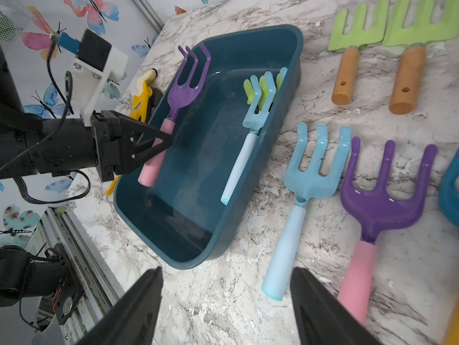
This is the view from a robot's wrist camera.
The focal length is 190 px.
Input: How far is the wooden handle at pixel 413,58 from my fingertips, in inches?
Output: 12.4 inches away.
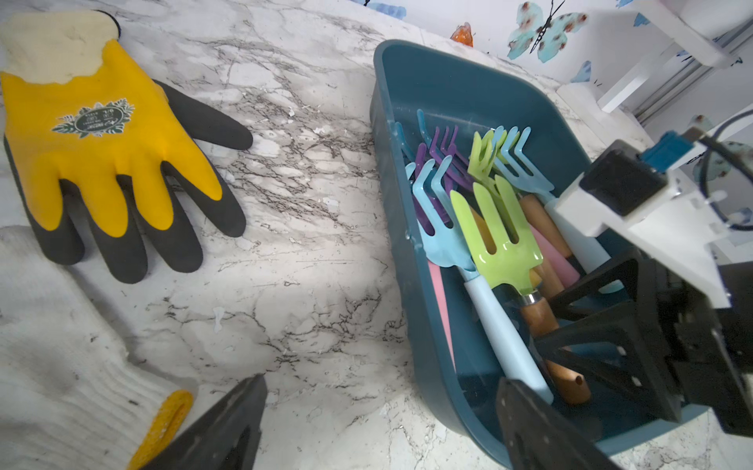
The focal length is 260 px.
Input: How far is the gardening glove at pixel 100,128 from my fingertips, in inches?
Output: 9.6 inches away.
